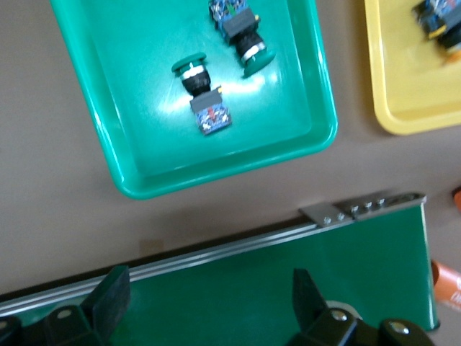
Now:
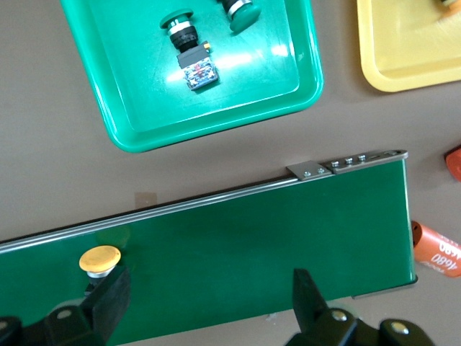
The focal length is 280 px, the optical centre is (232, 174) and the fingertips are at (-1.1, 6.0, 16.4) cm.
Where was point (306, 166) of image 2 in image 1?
[321, 209]
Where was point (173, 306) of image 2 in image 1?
out of view
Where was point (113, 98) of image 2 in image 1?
[119, 142]
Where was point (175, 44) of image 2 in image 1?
[188, 88]
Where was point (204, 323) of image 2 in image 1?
out of view
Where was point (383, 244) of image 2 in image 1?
[405, 289]
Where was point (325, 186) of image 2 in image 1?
[346, 233]
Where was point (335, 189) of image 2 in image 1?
[355, 236]
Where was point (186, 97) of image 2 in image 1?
[197, 141]
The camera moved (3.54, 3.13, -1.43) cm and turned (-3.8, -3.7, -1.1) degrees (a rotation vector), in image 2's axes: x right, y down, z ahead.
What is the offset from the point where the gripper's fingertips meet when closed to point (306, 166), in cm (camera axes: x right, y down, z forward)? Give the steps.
Same point in image 1: (321, 209)
Lens distortion: small
Without the rotation = (321, 209) rotated by (3.8, 3.7, 1.1) degrees = (340, 193)
Parallax in x = 340 - 306 = 34 px
Pixels from centre = 340 - 232 = 108 px
Depth = (focal length * move right - pixels from centre * move ahead) / parallax = (280 * 3.54 - 108 * (-1.43)) / 34 = (991.2 - (-154.44)) / 34 = 1145.64 / 34 = 33.7 cm
Right of the camera = (x - centre x) * depth / focal length = (306 - 232) * 33.7 / 280 = 8.9 cm
Down from the camera = (y - centre y) * depth / focal length = (166 - 174) * 33.7 / 280 = -1.0 cm
Offset = (right, down, depth) - fingertips = (8.9, -1.0, 33.7) - (-1.1, 6.0, 16.4) = (10.0, -7.0, 17.3) cm
Would closing now pinch that exact spot? no
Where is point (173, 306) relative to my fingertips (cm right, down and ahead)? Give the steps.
Same point in image 1: out of view, so can't triangulate
Estimated depth ~ 32.1 cm
Right of the camera ~ -6.8 cm
Down from the camera ~ 15.3 cm
Offset = (right, down, depth) - fingertips = (-6.8, 15.3, 32.1) - (-1.1, 6.0, 16.4) = (-5.7, 9.3, 15.7) cm
Would closing now pinch that exact spot? no
